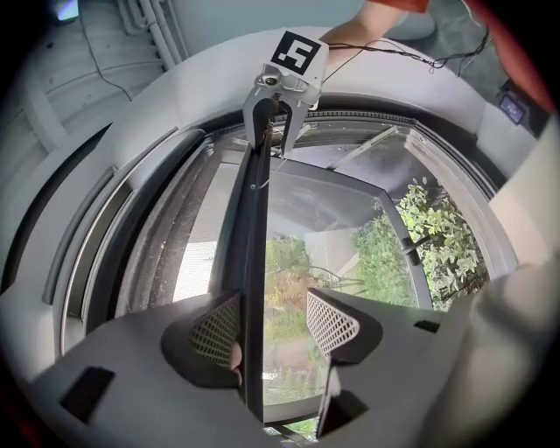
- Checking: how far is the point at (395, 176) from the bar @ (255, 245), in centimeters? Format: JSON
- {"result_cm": 88.4}
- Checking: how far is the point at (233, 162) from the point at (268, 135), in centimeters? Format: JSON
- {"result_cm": 26.0}
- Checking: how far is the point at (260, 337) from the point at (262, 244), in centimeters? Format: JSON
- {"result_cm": 7.3}
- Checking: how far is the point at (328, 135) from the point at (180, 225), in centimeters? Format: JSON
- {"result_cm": 51.5}
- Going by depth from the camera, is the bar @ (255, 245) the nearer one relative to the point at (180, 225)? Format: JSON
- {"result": true}
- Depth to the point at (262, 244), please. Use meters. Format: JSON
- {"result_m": 0.111}
